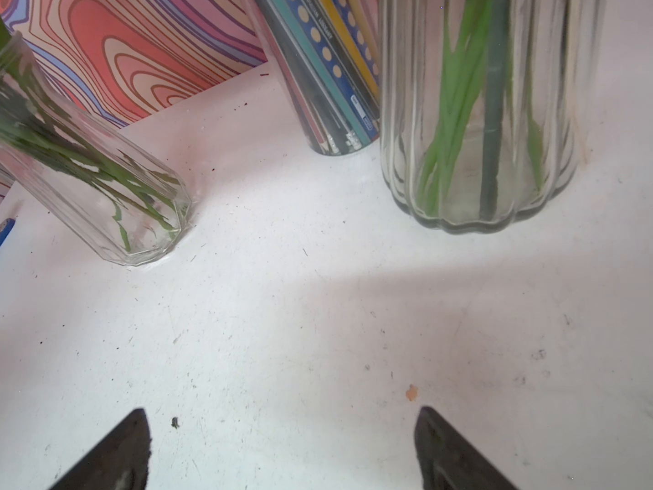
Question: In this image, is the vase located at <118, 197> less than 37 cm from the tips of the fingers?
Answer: Yes.

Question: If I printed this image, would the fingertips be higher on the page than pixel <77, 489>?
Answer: Yes.

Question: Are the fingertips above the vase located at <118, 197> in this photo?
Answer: No.

